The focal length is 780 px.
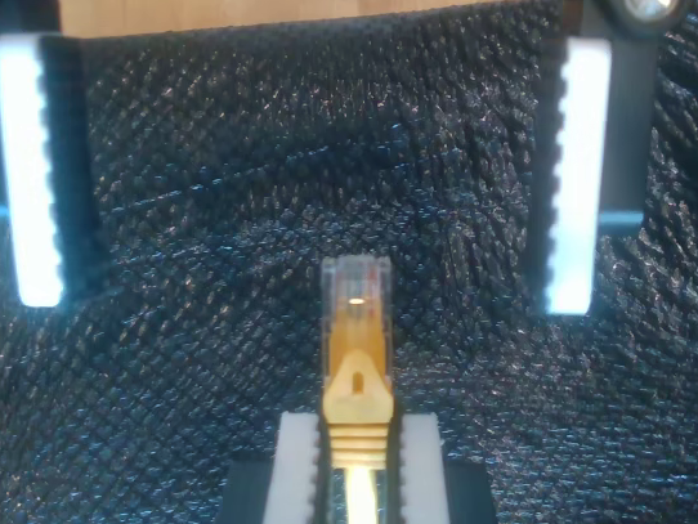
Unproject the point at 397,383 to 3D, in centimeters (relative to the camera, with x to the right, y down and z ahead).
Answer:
(2.6, 6.6, 42.6)

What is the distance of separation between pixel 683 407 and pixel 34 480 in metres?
0.348

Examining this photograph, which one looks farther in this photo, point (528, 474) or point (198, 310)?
point (198, 310)

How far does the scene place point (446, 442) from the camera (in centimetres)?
41.8

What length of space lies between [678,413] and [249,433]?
0.228 meters

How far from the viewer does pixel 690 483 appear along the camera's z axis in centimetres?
40.6

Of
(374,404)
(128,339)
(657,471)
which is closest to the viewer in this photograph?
(374,404)

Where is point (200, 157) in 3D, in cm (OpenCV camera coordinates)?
(-8.6, -6.0, 45.6)

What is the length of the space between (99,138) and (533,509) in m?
0.317

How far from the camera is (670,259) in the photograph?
0.431 m

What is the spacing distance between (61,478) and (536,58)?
0.354 metres

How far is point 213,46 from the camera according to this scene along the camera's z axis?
0.472 m

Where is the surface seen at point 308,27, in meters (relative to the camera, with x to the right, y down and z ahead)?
(-0.024, -0.141, 0.473)

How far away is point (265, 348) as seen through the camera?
433 mm

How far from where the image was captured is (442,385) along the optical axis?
1.393ft

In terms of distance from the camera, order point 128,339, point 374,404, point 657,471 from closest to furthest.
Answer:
point 374,404 < point 657,471 < point 128,339

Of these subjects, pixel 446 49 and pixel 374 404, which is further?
pixel 446 49

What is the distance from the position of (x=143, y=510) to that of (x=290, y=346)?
11.4 cm

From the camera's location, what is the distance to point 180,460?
42.3 centimetres

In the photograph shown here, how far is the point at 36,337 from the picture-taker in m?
0.444

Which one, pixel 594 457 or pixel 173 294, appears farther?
pixel 173 294

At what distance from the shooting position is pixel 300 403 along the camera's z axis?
1.398 ft

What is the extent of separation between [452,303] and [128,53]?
0.795 feet
